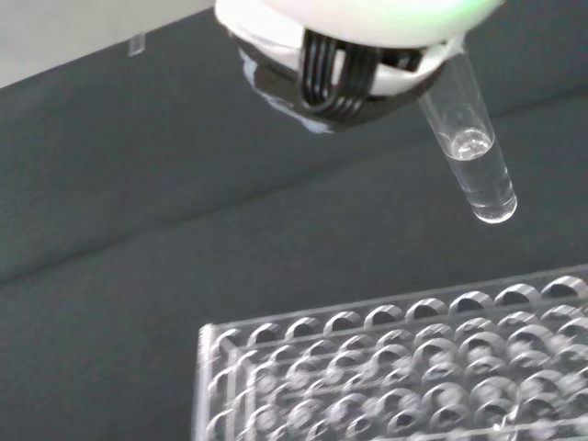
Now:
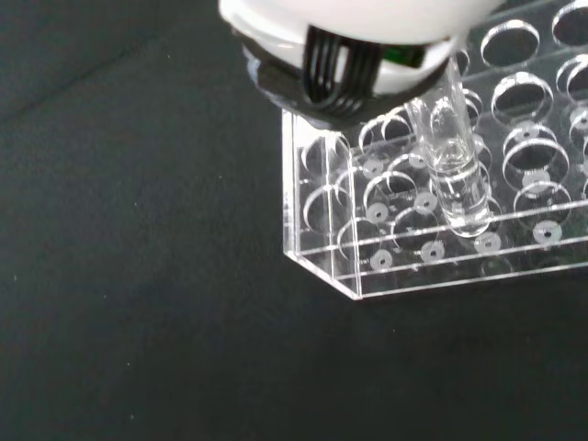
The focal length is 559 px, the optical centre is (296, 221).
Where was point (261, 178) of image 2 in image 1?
[185, 371]
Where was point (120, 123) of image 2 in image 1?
[80, 309]
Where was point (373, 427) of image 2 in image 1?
out of view
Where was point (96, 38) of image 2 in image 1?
[71, 234]
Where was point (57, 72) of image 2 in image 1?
[33, 257]
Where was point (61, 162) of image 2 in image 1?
[24, 335]
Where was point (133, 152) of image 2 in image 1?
[87, 335]
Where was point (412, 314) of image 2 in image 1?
out of view
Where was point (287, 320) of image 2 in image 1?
out of view
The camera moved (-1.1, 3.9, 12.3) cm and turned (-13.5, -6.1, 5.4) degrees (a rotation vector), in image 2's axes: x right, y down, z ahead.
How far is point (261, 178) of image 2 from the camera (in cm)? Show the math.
Same point in image 1: (185, 371)
Lens distortion: small
With the camera's turn undone = (185, 371) rotated by (13.5, 6.1, -5.4) degrees = (257, 241)
Disparity in y = 241 - 178 = 63 px
Pixels from centre = 241 - 221 = 20 px
Depth = (focal length · move down - pixels from centre · move ahead) / disparity = (559 · 3.9 - 20 · 12.3) / 63 = (2180.1 - 246) / 63 = 1934.1 / 63 = 30.7 cm
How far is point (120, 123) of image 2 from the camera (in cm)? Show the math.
Same point in image 1: (80, 309)
Lens distortion: small
With the camera's turn undone = (80, 309) rotated by (13.5, 6.1, -5.4) degrees = (151, 192)
Disparity in y = 192 - 123 = 69 px
Pixels from centre = 192 - 221 = -29 px
Depth = (focal length · move down - pixels from centre · move ahead) / disparity = (559 · 3.9 - (-29) · 12.3) / 69 = (2180.1 - (-356.7)) / 69 = 2536.8 / 69 = 36.8 cm
